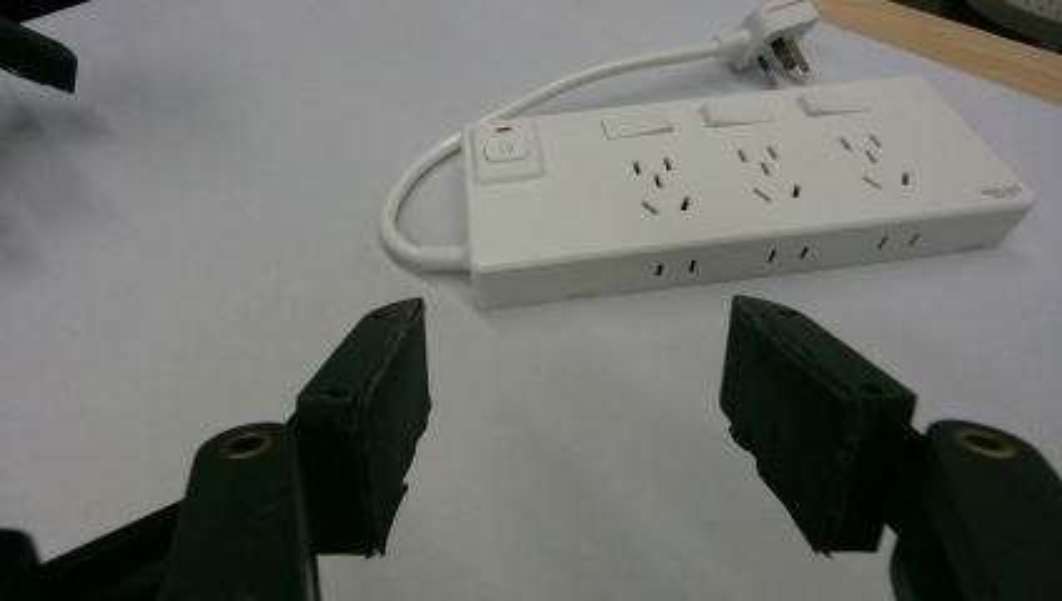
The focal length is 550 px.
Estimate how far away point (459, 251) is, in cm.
21.5
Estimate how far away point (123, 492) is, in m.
0.178
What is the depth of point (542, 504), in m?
0.171
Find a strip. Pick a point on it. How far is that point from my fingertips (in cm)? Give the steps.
Where the fingertips would meet: at (573, 331), depth: about 11.2 cm
Strip: at (752, 189), depth: about 21.2 cm
Ahead = object depth - fingertip depth = 21.2 - 11.2 = 10.0 cm
Right of the fingertips: about 7.8 cm
Down from the fingertips: about -5.0 cm
Distance = sqrt(ahead^2 + right^2 + down^2) = sqrt(10.0^2 + 7.8^2 + (-5.0)^2) = 13.6 cm
